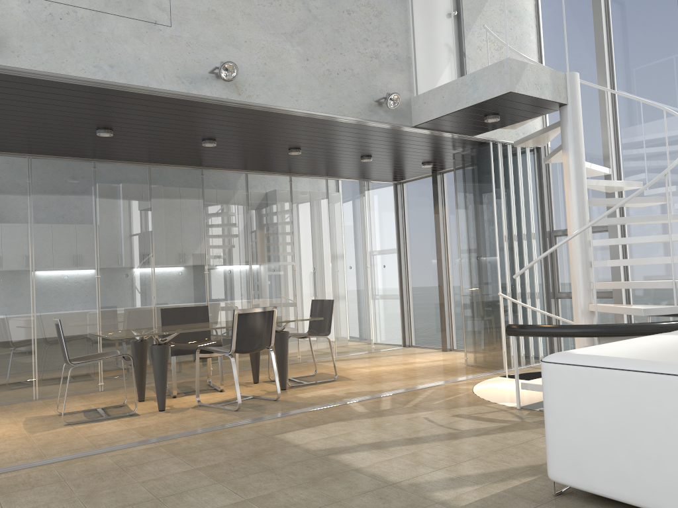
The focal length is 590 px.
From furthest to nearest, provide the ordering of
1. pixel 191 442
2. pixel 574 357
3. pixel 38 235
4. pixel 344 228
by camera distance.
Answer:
pixel 344 228 → pixel 38 235 → pixel 191 442 → pixel 574 357

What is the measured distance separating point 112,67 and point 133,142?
6.13 ft

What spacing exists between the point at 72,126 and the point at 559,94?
14.9 feet

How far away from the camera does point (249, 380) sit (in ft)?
23.1

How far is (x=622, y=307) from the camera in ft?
16.0

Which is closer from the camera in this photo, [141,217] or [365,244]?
[141,217]

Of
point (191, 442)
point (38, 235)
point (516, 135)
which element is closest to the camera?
point (191, 442)

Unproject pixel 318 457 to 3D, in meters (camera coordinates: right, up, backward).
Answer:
(-0.13, -1.32, -3.80)

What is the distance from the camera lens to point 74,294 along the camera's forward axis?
6668mm

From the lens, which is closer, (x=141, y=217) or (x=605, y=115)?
(x=605, y=115)

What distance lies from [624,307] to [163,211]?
5.29 metres

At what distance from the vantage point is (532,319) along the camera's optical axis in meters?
7.21

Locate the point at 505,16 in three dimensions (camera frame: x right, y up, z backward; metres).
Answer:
(1.46, 2.08, -5.15)

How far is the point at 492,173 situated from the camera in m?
6.86

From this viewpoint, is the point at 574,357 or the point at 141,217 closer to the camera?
the point at 574,357

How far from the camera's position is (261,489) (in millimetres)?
3268

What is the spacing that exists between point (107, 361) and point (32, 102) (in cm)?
323

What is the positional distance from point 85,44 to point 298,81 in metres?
1.82

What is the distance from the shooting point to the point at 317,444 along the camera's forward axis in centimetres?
411

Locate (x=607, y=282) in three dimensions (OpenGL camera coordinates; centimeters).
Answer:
(242, -26, -530)

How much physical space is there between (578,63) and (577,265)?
9.56 ft

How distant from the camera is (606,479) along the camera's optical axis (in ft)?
8.75

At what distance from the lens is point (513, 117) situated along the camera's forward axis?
593 cm
